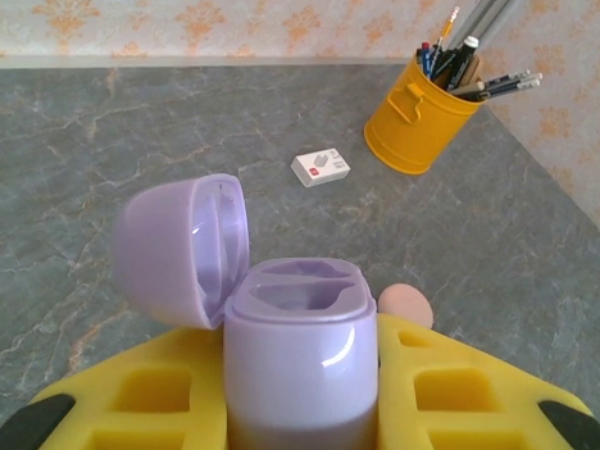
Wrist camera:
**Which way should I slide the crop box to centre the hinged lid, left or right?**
left

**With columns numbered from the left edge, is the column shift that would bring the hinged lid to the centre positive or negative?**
positive

